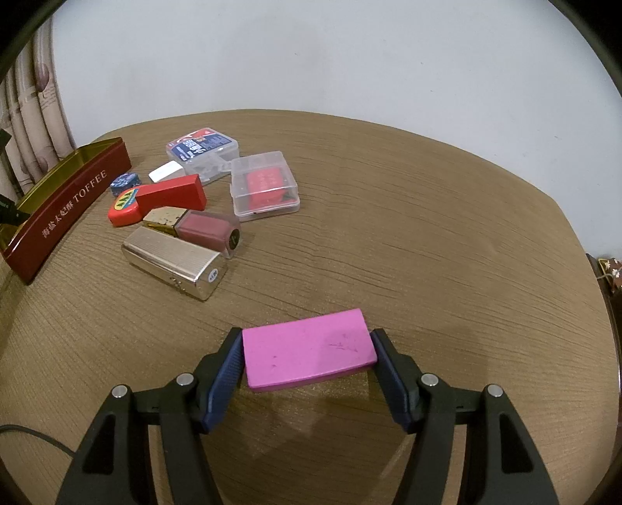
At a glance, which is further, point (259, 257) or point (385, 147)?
point (385, 147)

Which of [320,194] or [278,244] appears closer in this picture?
[278,244]

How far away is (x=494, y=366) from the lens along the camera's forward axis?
0.349 feet

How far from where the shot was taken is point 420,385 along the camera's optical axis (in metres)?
0.068

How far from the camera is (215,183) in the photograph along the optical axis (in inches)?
8.22

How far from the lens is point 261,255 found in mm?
155

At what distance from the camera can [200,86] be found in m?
0.343

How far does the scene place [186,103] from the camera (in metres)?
0.371

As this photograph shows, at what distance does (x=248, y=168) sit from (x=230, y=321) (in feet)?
0.415

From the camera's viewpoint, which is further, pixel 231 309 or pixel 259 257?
pixel 259 257

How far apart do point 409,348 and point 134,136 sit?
565mm

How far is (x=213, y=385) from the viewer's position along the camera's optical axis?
0.069m

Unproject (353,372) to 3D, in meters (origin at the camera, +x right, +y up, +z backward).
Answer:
(0.019, -0.048, -0.099)

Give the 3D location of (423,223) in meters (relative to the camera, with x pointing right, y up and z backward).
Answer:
(0.096, 0.038, -0.182)

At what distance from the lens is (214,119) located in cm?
33.9

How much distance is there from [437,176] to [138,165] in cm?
39.6

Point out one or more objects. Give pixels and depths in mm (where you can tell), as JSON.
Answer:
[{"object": "red card", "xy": [264, 184], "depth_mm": 164}, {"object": "maroon box", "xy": [71, 208]}, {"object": "clear card box", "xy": [202, 150]}, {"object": "wooden table", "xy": [428, 233], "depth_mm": 175}, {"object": "red tape measure", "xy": [124, 207], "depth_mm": 155}, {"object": "silver case", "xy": [175, 262], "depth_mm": 119}]
